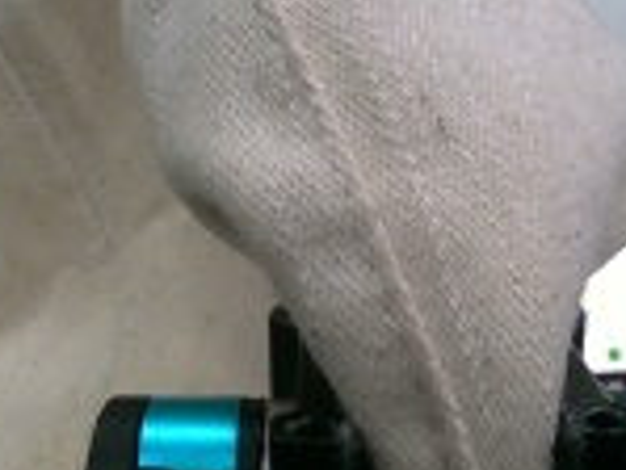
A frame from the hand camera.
[request] What's the camera's distance to the spot at 380,245? Reply in plain English.
[reply] By my estimate, the spot at 380,245 is 83 mm from the camera.
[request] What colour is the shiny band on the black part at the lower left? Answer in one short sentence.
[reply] The shiny band is bright blue.
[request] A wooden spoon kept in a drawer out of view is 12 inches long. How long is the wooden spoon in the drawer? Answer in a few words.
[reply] 12 inches
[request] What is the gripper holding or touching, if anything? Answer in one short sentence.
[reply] It appears to be holding a piece of greyish-beige woven fabric with a raised seam.
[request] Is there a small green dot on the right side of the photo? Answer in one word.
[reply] Yes
[request] Point 455,316 — depth? Reply in plain English.
[reply] From the viewpoint of this photo, point 455,316 is 83 mm away.
